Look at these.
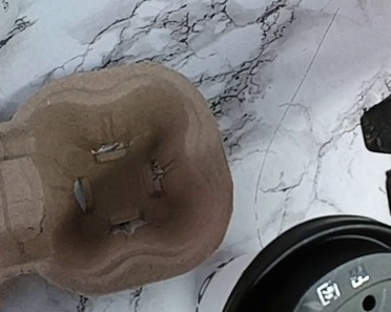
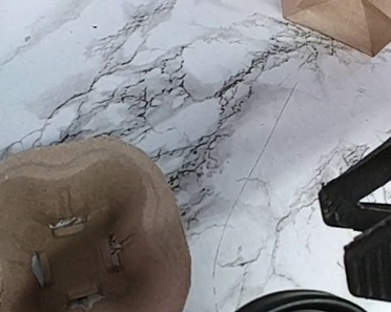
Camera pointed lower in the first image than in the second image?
yes
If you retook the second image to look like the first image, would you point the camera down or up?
down
